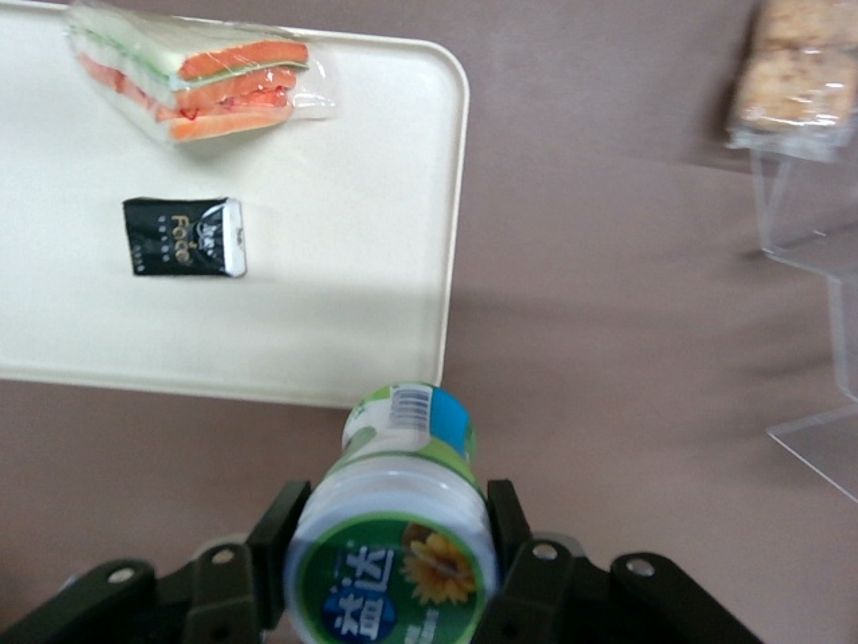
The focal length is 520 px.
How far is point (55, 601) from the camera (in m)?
0.09
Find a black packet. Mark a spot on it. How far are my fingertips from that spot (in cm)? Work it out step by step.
Where the fingertips would meet: at (402, 500), depth: about 15.5 cm
Black packet: at (177, 238), depth: about 35.2 cm
Ahead = object depth - fingertip depth = 35.2 - 15.5 = 19.7 cm
Right of the fingertips: about -16.6 cm
Down from the fingertips: about -11.1 cm
Straight-line distance = sqrt(ahead^2 + right^2 + down^2) = sqrt(19.7^2 + (-16.6)^2 + (-11.1)^2) = 28.1 cm
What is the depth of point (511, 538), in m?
0.11
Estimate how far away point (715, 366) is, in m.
0.41
